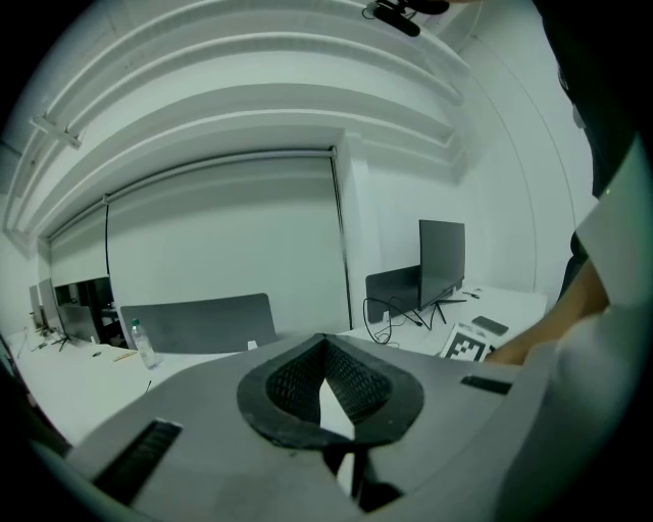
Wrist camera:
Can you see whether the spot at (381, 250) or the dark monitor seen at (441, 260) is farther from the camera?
the spot at (381, 250)
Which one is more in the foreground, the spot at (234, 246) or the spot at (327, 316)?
the spot at (234, 246)
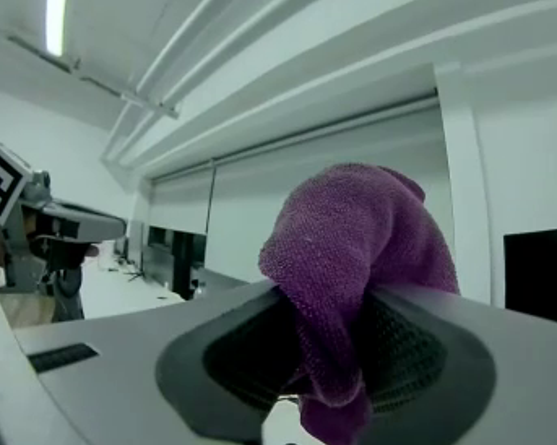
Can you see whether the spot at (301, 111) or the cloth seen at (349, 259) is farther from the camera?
the spot at (301, 111)
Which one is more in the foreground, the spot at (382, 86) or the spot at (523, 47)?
the spot at (523, 47)
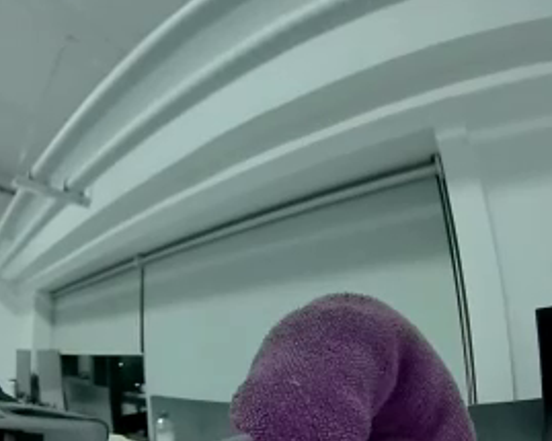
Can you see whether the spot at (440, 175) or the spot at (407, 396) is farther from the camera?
the spot at (440, 175)
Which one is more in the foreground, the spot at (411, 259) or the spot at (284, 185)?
the spot at (411, 259)
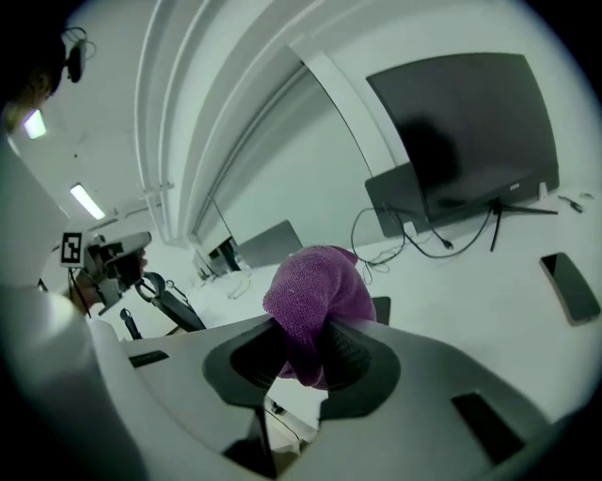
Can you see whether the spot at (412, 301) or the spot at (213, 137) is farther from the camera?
the spot at (213, 137)
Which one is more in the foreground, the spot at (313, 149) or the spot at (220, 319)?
the spot at (220, 319)
